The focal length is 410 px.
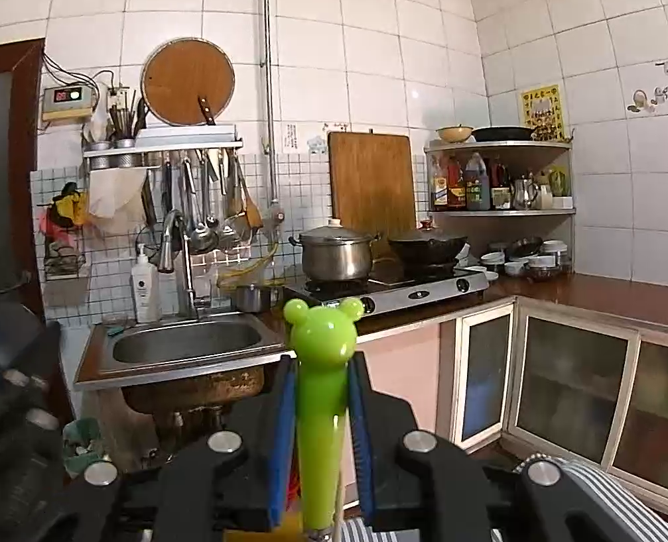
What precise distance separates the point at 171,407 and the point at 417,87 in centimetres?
178.4

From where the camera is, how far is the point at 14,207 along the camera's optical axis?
1.15m

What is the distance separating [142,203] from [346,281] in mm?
758

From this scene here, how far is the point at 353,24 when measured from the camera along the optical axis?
1.68 metres

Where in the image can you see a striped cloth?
(645, 526)

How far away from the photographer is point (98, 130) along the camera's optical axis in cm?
123.2

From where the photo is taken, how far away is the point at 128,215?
125.5 cm

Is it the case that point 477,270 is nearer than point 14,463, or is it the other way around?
point 14,463

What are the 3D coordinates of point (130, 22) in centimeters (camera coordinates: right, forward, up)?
(-79.3, 123.9, 97.1)

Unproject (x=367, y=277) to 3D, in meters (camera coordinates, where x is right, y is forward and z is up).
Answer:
(0.112, 1.378, -0.021)

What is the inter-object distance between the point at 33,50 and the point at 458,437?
88.36 inches

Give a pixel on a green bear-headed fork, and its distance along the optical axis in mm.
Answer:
(318, 419), 114 mm

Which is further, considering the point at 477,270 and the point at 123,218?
the point at 477,270

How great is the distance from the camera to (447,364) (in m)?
1.41

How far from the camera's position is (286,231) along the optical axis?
1625 millimetres

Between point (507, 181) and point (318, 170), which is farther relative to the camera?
point (507, 181)

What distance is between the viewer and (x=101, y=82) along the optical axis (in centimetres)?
122.4

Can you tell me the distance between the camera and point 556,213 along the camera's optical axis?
169.6 centimetres

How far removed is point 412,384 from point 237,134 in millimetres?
1132
